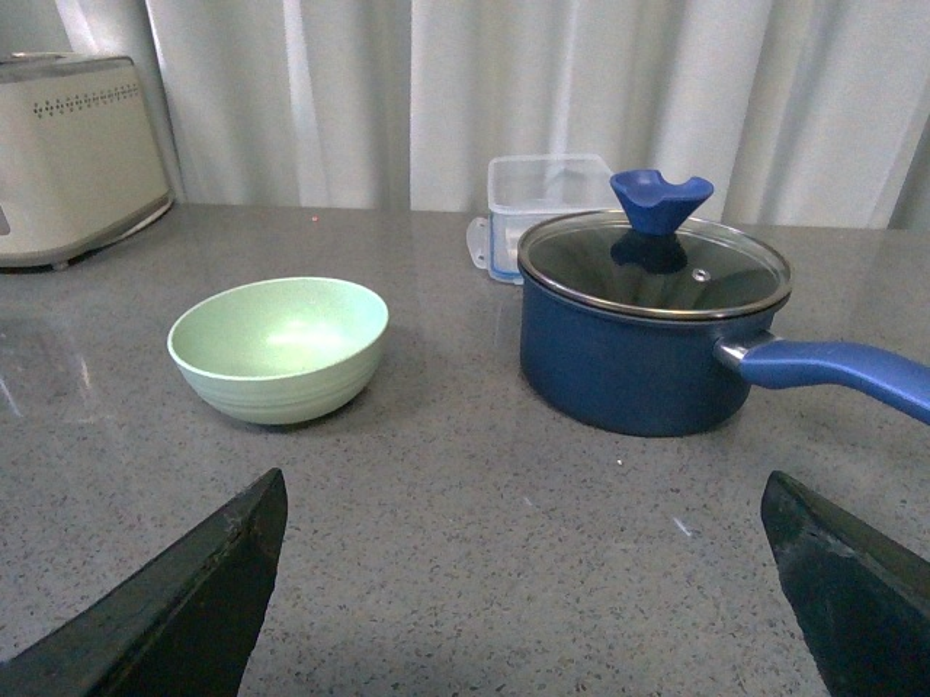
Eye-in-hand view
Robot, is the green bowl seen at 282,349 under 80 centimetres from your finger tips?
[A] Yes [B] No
[A]
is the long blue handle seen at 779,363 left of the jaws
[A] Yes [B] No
[B]
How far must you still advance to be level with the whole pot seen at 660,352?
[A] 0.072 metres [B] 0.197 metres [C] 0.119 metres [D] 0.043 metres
[B]
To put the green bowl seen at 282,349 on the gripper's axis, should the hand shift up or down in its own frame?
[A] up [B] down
[B]
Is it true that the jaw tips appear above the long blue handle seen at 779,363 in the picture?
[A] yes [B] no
[B]
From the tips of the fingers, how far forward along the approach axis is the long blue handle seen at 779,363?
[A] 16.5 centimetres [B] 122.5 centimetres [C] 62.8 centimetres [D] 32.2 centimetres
[A]
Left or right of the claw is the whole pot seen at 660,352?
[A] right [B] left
[A]
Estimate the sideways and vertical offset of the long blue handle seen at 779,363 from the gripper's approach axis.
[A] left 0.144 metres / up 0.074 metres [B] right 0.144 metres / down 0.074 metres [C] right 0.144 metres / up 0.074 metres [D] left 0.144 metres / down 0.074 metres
[B]
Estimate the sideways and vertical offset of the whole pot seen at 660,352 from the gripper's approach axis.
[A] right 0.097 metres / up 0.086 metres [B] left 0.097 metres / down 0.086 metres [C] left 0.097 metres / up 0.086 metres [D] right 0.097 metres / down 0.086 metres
[D]
